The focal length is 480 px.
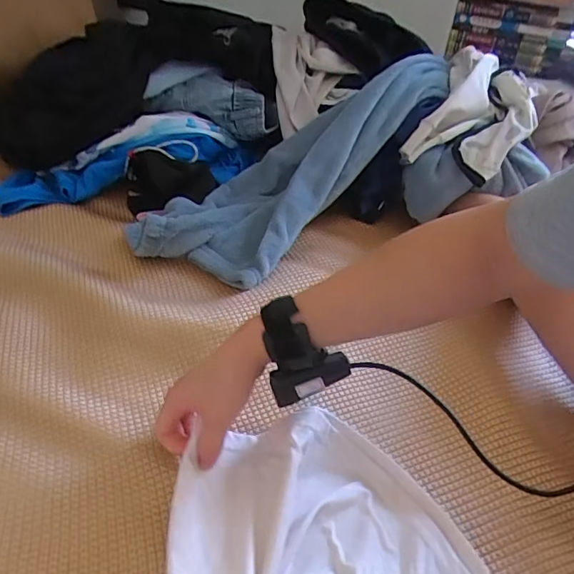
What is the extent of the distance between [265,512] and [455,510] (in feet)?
0.565

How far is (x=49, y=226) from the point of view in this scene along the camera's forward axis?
0.686m

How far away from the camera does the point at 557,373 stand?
22.18 inches

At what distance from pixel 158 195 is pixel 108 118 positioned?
0.629ft

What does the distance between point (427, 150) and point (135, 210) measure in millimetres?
461

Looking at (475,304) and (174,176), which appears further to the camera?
(174,176)

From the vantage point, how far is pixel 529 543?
410 millimetres

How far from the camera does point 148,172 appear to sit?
71.9cm

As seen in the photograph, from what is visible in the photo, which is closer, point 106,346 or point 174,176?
point 106,346

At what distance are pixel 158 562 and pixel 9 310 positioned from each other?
1.118 ft

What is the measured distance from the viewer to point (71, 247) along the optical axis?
65.5cm

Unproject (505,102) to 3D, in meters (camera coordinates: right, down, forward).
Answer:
(0.357, -0.302, 0.786)

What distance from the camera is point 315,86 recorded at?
31.36 inches

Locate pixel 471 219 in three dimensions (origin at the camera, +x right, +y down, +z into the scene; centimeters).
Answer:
(13.4, -4.9, 34.9)

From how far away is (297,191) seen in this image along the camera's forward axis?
0.669 m

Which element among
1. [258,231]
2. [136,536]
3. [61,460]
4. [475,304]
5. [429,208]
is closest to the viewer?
[475,304]

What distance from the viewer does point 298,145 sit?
74.8 cm

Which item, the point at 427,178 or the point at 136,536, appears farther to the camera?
the point at 427,178

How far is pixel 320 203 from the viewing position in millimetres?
685

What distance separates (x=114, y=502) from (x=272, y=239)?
35.7cm

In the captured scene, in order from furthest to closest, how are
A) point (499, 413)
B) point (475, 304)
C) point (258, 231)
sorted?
point (258, 231)
point (499, 413)
point (475, 304)

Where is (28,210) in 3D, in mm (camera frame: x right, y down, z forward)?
(-387, -115, 721)

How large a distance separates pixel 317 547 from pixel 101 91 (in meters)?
0.723
